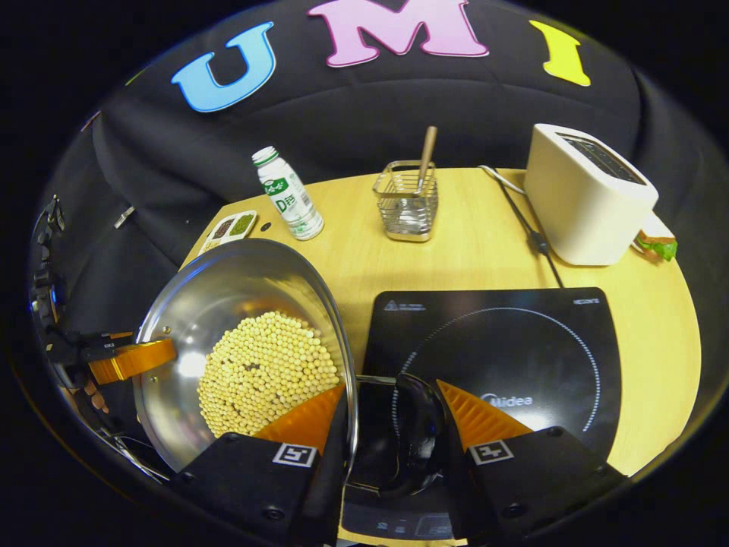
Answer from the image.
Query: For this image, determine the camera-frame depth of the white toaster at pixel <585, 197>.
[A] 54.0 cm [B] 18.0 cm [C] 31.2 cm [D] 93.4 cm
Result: [B] 18.0 cm
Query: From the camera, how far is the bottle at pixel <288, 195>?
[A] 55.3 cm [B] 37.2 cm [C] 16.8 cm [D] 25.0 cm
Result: [B] 37.2 cm
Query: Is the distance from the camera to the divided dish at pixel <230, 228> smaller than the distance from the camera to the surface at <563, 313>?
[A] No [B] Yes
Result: [A] No
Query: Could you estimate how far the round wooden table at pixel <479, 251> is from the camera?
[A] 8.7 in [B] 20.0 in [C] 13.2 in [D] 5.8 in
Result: [C] 13.2 in
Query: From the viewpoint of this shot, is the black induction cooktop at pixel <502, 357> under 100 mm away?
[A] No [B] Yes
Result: [A] No
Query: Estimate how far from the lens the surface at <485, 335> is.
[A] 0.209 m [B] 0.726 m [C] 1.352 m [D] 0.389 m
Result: [A] 0.209 m
